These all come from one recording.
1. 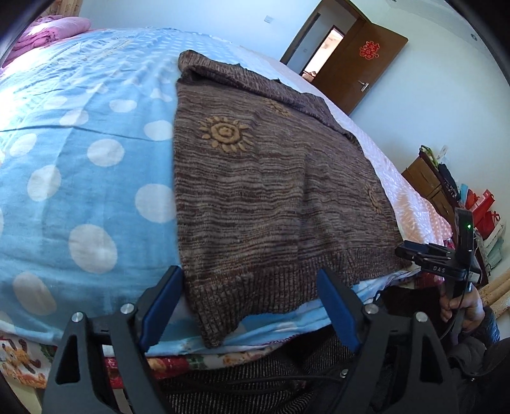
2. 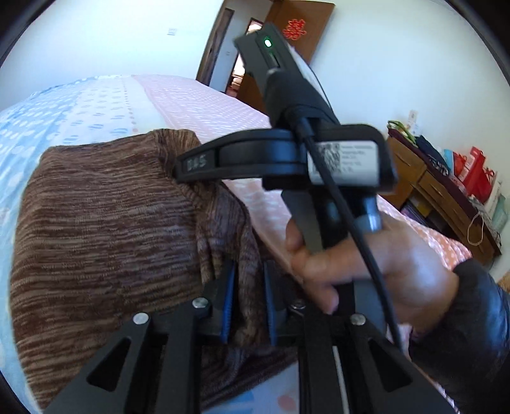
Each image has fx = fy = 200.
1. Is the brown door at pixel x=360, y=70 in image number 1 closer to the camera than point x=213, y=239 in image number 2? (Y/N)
N
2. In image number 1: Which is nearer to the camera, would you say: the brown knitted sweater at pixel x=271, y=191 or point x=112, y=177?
point x=112, y=177
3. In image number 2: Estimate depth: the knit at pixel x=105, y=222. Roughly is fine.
~0.11 m
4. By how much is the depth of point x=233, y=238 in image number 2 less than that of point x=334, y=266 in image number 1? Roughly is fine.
0.06 m
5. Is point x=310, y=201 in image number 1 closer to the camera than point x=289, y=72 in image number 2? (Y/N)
N
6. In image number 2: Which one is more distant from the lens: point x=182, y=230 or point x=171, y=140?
point x=171, y=140
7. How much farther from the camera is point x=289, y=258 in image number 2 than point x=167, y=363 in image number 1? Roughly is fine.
0.08 m
